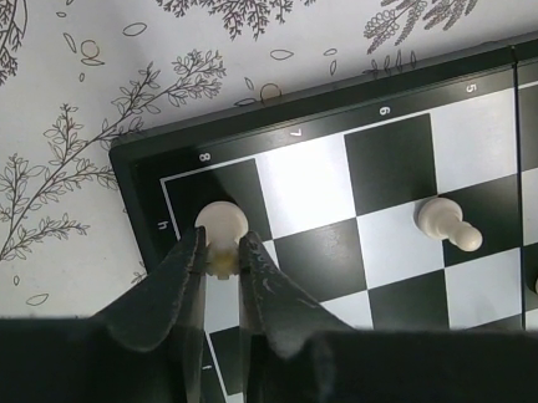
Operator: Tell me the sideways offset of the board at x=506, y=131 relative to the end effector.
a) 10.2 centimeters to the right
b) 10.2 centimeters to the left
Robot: a
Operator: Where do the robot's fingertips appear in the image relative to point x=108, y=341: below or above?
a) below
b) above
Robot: b
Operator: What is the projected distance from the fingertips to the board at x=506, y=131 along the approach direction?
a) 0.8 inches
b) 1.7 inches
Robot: b
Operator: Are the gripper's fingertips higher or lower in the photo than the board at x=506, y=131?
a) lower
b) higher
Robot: a
